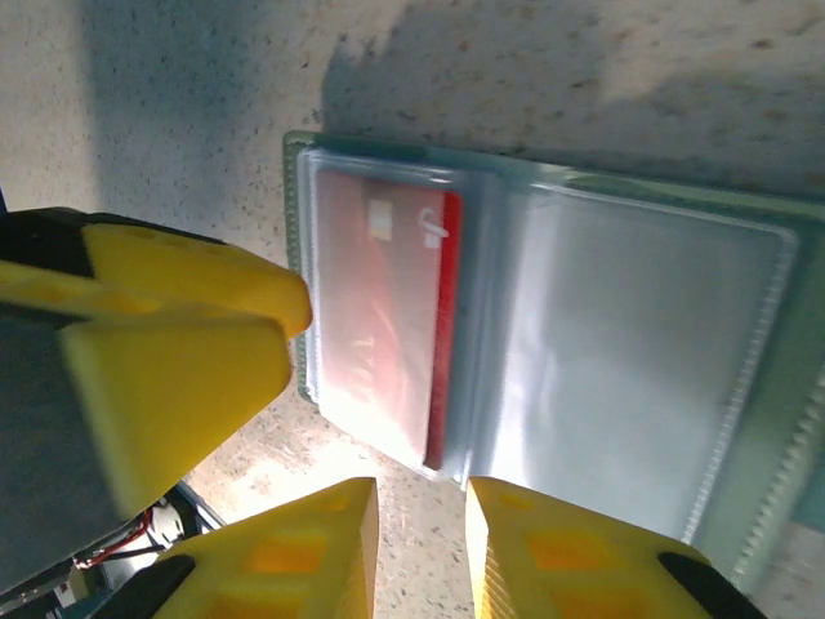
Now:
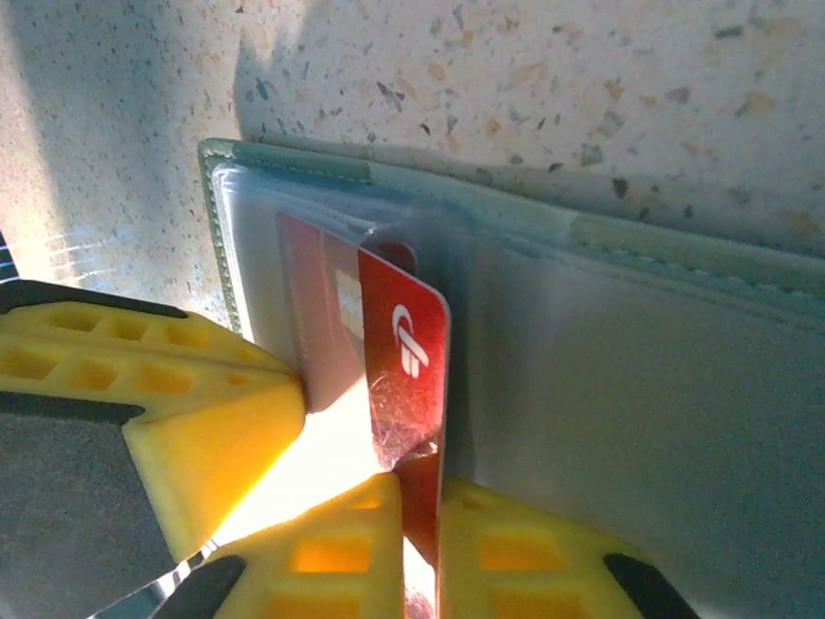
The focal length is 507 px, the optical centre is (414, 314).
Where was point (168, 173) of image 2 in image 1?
[226, 179]
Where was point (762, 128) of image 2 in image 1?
[595, 129]
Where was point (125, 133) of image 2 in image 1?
[189, 151]
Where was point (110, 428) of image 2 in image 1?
moved
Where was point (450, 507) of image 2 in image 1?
on the gripper
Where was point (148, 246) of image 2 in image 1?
hidden
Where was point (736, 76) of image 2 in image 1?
[582, 105]
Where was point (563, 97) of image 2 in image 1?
[505, 116]
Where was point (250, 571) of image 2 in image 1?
on the gripper
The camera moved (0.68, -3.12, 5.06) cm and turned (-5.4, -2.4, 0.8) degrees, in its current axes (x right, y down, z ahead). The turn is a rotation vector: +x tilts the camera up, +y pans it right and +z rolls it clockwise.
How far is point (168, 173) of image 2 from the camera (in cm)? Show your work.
Same point in image 1: (226, 179)
Lens distortion: small
Corrected for the turn = (226, 179) rotated by (5.4, 2.4, -0.8) degrees = (242, 131)
Parallax in x = 242 − 168 = 74 px
Pixels from centre = 242 − 414 = -172 px
Depth = (focal length × move right − pixels from centre × move ahead) ÷ parallax = (507 × 0.68 − (-172) × 5.06) ÷ 74 = (344.76 − (-870.32)) ÷ 74 = 1215.08 ÷ 74 = 16.4 cm
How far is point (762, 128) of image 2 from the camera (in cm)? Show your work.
Same point in image 1: (595, 129)
Lens distortion: small
Corrected for the turn = (595, 129) rotated by (5.4, 2.4, -0.8) degrees = (624, 66)
Parallax in x = 624 − 762 = -138 px
Pixels from centre = 624 − 414 = 210 px
Depth = (focal length × move right − pixels from centre × move ahead) ÷ parallax = (507 × 0.68 − 210 × 5.06) ÷ (-138) = (344.76 − 1062.6) ÷ (-138) = -717.84 ÷ (-138) = 5.2 cm
